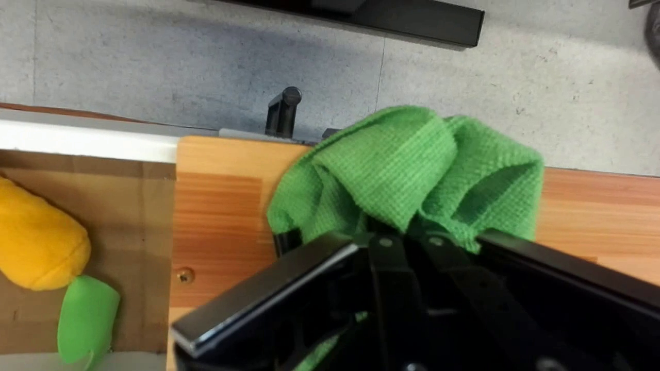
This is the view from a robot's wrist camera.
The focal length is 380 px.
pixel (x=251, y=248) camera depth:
17 centimeters
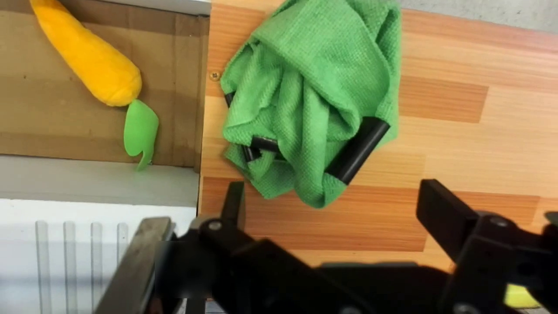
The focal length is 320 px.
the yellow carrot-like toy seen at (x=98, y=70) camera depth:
27 centimeters
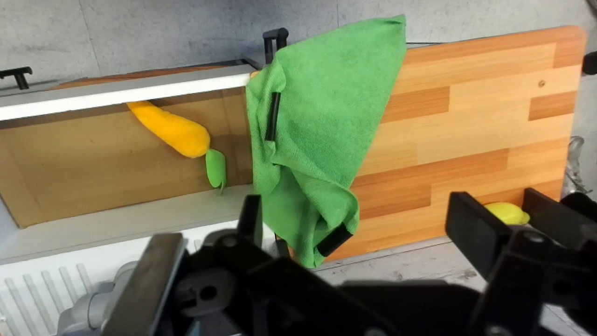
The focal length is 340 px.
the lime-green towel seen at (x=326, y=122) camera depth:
36 centimeters
